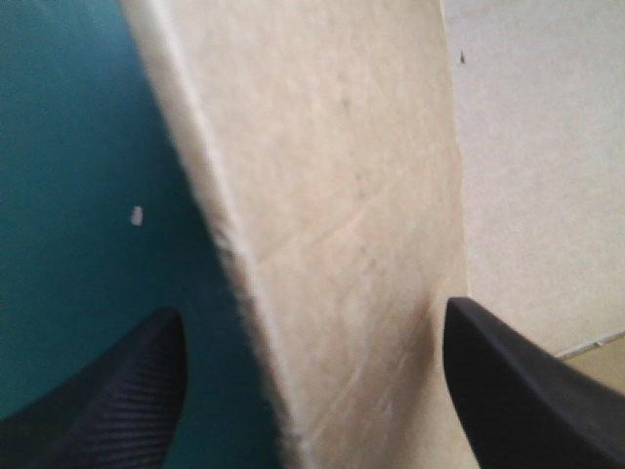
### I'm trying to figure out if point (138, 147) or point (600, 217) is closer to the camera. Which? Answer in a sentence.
Comparing how far point (138, 147) and point (600, 217) are from the camera, the nearer is point (138, 147).

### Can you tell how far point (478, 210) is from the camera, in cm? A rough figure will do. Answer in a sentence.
Point (478, 210) is at a depth of 18 centimeters.

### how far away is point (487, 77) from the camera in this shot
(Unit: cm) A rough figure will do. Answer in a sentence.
Measured from the camera, point (487, 77) is 17 centimeters away.

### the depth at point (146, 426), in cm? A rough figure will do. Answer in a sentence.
Point (146, 426) sits 10 centimeters from the camera.

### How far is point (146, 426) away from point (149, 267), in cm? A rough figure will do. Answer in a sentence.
Going straight from point (146, 426) to point (149, 267) covers 8 centimeters.

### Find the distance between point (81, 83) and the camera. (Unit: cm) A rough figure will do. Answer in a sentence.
Point (81, 83) has a depth from the camera of 15 centimeters.

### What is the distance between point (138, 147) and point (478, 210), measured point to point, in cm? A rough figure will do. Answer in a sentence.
The real-world distance between point (138, 147) and point (478, 210) is approximately 12 centimeters.

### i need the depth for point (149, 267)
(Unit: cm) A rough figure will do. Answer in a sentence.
Point (149, 267) appears at a camera distance of 17 centimeters.

